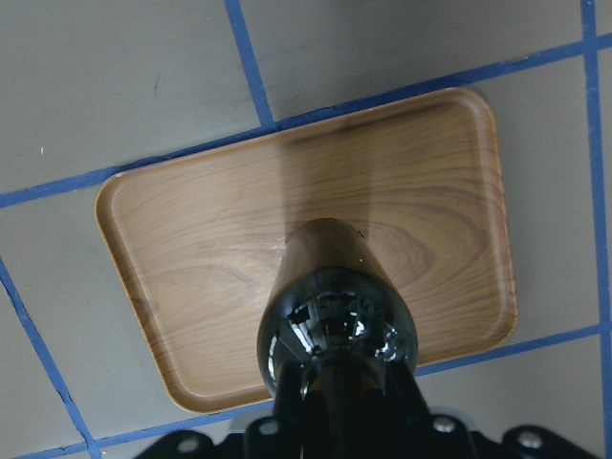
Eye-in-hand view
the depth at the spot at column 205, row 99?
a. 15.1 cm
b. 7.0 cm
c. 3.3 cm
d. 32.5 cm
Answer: d
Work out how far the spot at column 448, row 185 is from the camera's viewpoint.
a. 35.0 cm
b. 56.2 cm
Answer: a
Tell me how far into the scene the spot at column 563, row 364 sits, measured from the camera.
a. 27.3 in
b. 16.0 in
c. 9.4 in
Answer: b
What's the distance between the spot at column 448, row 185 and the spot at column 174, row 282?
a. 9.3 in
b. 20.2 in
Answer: a
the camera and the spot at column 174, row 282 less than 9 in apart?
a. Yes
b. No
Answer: b
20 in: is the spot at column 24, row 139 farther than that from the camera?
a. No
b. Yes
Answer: a
